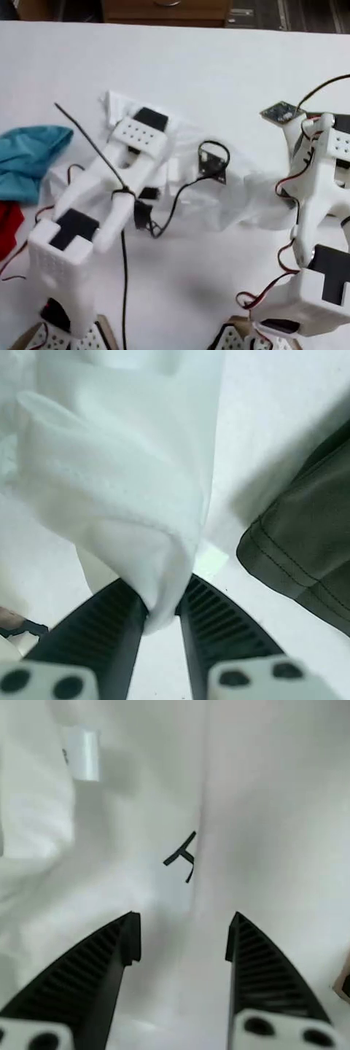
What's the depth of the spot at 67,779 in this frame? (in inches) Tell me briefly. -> Approximately 4.9 in.
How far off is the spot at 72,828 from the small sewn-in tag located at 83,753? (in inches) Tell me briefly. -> Just about 1.2 in.
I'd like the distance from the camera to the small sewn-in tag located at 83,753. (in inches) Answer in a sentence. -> Its depth is about 4.8 in.
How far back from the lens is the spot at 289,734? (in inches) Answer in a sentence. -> I'd estimate 5.5 in.
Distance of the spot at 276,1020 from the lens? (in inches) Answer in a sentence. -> Its depth is about 3.1 in.
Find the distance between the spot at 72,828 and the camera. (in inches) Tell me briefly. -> About 5.2 in from the camera.
